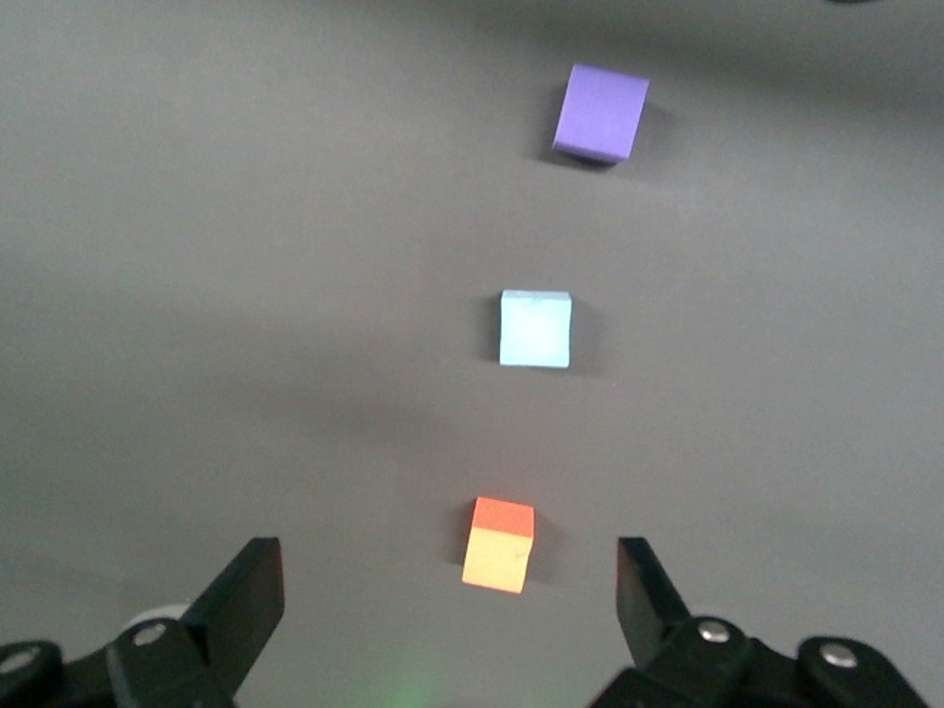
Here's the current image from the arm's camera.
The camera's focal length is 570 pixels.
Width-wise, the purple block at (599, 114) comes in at 2.4 inches.
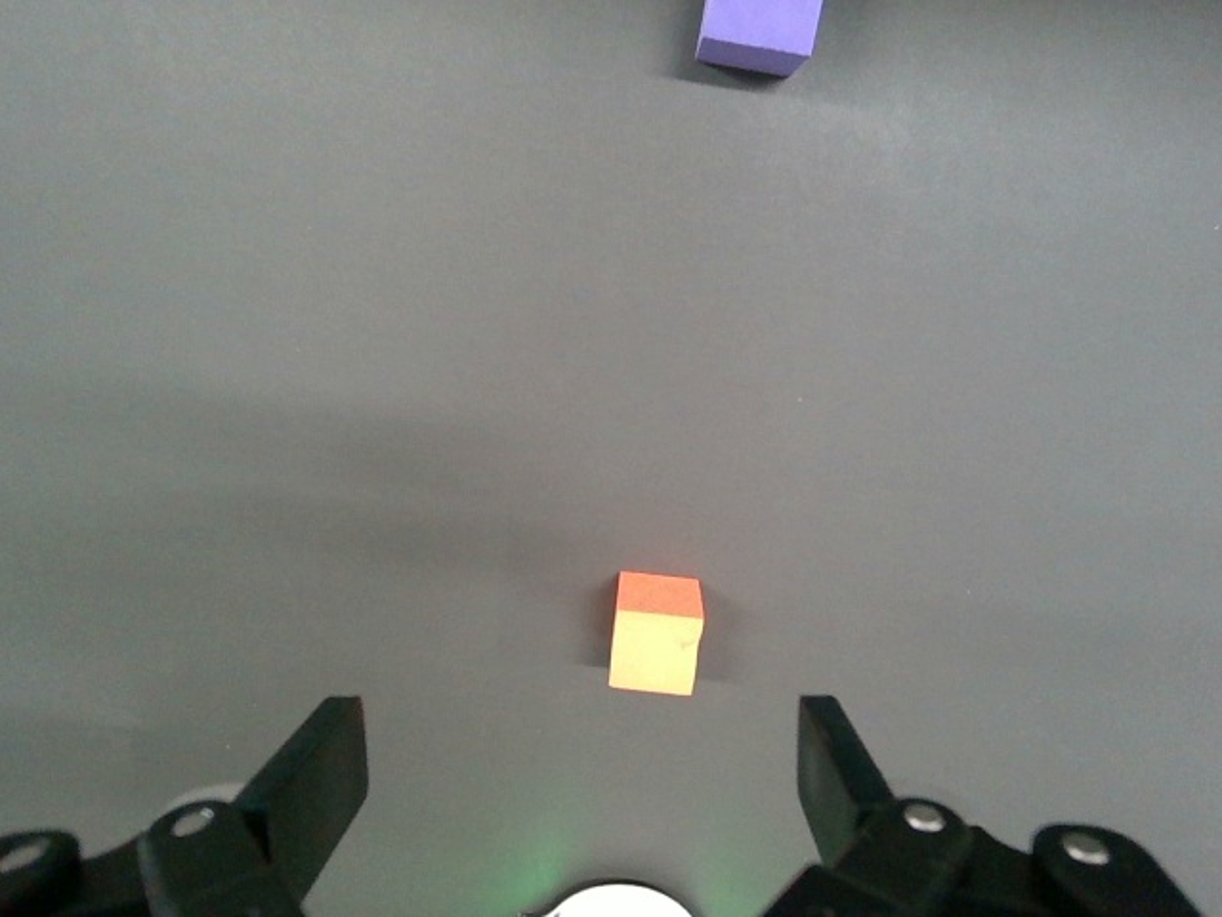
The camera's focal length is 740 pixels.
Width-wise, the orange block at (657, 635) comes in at 2.4 inches.
